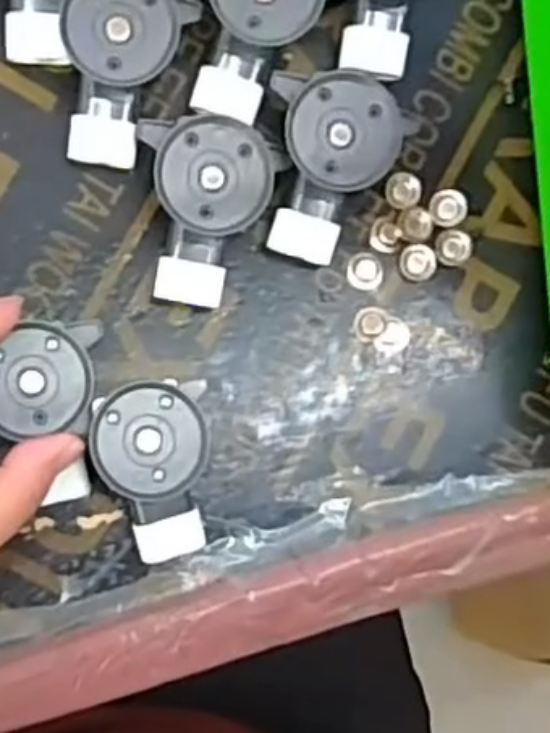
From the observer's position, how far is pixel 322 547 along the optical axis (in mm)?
378

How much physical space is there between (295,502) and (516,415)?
0.098 metres

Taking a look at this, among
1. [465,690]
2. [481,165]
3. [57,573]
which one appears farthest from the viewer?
[465,690]

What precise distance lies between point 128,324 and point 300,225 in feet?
0.250

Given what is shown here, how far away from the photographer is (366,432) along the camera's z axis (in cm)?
39.0

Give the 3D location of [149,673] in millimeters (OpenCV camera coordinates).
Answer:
(-47, 117, 352)

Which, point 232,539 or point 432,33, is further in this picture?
point 432,33

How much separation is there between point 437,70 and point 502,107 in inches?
1.19

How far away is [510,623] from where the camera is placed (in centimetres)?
97.3

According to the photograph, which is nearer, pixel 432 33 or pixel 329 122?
pixel 329 122

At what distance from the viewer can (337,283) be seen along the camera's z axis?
1.293 feet

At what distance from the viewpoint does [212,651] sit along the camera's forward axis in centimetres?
36.0

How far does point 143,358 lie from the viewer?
0.374 metres

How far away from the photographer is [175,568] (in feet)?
1.205

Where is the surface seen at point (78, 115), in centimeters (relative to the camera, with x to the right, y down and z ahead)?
(-7.5, -9.3, 36.6)

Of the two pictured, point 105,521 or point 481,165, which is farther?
point 481,165

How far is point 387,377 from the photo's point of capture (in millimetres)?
394

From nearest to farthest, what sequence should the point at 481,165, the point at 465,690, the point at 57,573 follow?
the point at 57,573, the point at 481,165, the point at 465,690

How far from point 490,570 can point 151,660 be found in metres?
0.141

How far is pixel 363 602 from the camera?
1.237 feet

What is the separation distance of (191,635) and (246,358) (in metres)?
0.110

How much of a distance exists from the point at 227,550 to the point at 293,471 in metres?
0.041

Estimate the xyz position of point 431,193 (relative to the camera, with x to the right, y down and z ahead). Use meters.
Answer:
(0.061, -0.068, 0.405)
